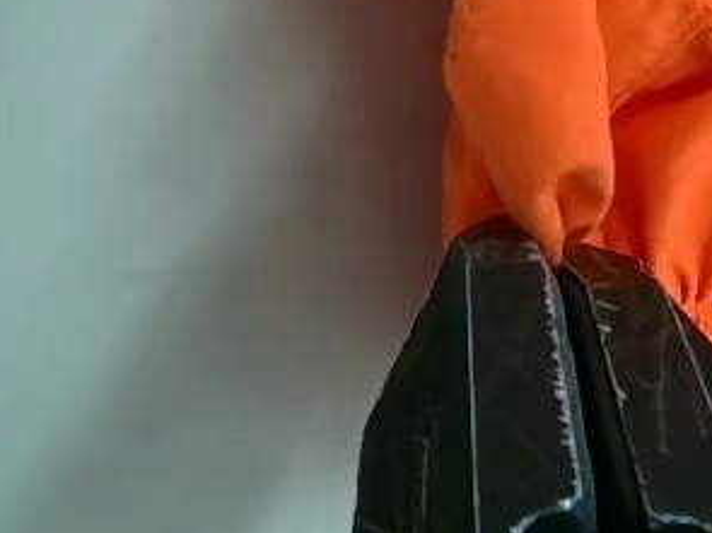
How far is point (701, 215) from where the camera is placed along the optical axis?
9.6 centimetres

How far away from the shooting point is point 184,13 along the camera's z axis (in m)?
0.10

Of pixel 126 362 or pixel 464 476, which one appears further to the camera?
pixel 126 362

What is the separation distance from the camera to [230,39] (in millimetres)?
107

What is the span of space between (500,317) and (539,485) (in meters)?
0.01

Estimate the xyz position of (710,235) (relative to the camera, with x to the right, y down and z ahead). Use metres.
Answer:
(0.037, -0.003, 0.097)

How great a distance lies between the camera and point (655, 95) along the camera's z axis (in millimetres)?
93

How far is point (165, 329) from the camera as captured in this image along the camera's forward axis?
11.3 centimetres

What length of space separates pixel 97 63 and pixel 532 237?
0.165 feet

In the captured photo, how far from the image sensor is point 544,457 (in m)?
0.06

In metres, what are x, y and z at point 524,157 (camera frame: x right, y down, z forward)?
(0.014, -0.009, 0.079)

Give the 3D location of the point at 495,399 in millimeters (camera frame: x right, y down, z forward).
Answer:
(9, 9, 64)

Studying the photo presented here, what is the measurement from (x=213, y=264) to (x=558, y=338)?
5.5 cm

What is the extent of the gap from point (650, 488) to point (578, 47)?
0.126 feet

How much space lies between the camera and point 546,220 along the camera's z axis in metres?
0.08

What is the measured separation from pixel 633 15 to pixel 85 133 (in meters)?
0.06

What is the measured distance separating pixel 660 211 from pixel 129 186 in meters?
0.06

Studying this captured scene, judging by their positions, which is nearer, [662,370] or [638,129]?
[662,370]

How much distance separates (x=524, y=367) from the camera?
0.217 feet

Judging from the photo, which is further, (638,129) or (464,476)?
(638,129)

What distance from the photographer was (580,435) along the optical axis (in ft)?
0.20
